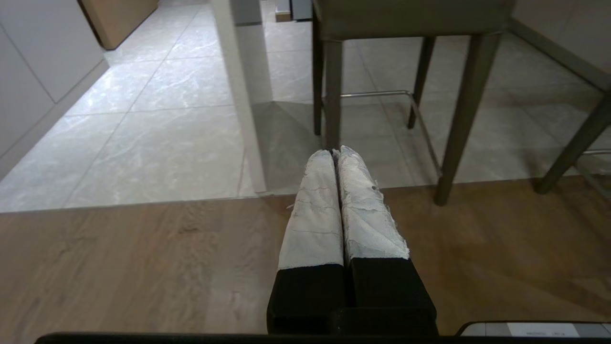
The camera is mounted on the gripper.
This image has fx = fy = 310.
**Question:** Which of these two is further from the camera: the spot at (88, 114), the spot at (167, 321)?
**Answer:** The more distant is the spot at (88, 114).

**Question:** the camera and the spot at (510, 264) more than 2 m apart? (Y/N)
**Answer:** N

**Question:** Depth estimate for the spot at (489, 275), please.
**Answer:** I'd estimate 0.833 m.

